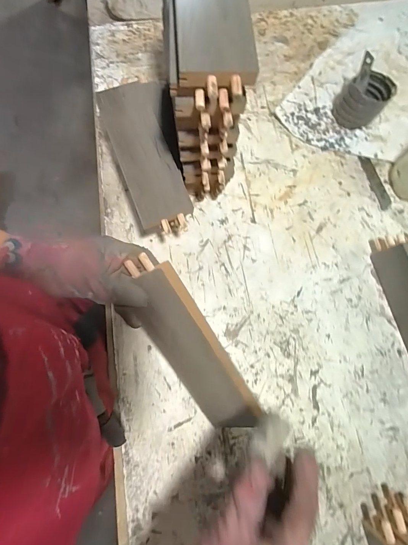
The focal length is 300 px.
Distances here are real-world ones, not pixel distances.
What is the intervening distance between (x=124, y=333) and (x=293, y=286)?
23.9cm

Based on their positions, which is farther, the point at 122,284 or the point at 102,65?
the point at 102,65

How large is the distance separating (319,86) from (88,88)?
162.9 centimetres

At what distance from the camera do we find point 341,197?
46.1 cm

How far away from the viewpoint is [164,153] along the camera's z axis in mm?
365

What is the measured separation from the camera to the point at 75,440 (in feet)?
0.654

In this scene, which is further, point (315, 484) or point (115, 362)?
point (115, 362)

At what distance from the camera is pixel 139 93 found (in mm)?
387

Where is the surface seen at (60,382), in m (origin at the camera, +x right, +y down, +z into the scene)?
(-0.090, 0.068, 0.183)

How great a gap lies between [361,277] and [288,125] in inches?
10.30

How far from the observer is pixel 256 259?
42.5cm

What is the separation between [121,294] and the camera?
28.0cm

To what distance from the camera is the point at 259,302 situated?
1.356 ft

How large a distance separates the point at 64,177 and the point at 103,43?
1.312 m

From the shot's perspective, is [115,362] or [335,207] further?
[335,207]

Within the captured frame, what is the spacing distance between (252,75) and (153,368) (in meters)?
0.335

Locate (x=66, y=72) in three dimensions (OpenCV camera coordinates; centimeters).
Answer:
(-85.6, -124.4, 171.9)

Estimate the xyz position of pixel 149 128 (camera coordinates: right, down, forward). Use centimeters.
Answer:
(-7.2, -18.9, 37.4)

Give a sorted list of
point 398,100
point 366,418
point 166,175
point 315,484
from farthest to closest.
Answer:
1. point 398,100
2. point 366,418
3. point 166,175
4. point 315,484

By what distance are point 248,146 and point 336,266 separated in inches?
8.96

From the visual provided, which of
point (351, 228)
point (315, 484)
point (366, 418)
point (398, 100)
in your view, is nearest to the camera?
point (315, 484)

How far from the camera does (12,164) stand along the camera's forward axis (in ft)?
5.409

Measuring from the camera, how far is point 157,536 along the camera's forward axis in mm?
346
